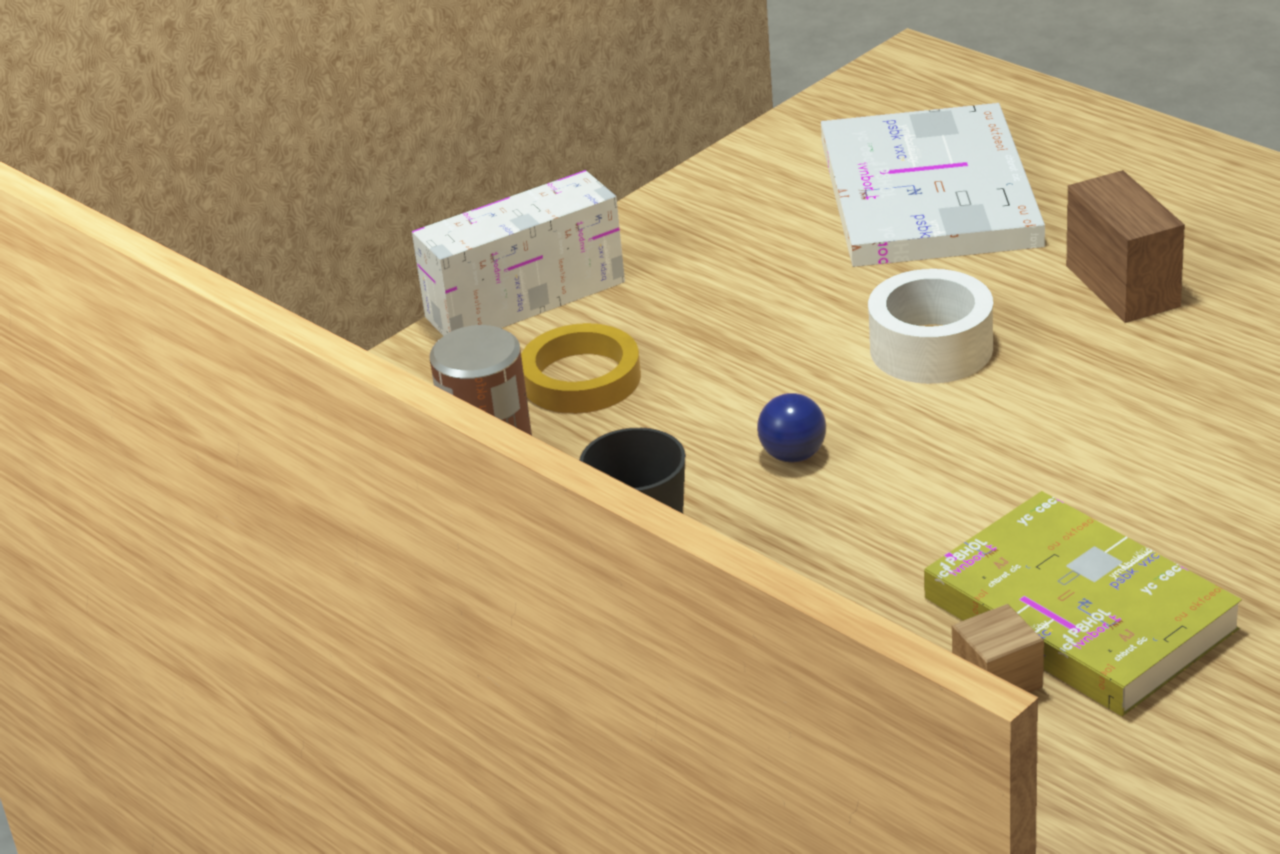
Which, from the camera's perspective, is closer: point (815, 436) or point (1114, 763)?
point (1114, 763)

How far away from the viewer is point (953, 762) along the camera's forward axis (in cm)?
114.1

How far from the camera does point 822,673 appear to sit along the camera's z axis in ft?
3.88

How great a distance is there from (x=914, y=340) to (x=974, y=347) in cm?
5.4

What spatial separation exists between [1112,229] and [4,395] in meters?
0.96

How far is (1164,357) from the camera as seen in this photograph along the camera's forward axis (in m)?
2.14

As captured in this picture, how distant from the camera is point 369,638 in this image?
4.916 ft

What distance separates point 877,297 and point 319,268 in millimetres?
601

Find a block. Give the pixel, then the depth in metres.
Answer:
[1002,647], 1.782 metres

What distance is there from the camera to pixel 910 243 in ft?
7.49

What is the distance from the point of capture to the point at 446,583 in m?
1.40

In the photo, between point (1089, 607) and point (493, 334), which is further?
point (493, 334)

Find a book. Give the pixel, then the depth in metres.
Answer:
(1087, 599), 1.846 metres

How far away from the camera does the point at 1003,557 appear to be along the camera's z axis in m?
1.89

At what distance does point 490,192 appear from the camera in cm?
260.3

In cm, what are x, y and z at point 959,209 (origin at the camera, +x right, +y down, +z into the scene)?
(29.3, -20.0, 231.2)

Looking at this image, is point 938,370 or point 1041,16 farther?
point 1041,16

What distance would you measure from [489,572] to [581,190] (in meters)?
0.95

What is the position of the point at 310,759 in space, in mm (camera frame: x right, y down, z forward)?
(-215, 217, 1643)
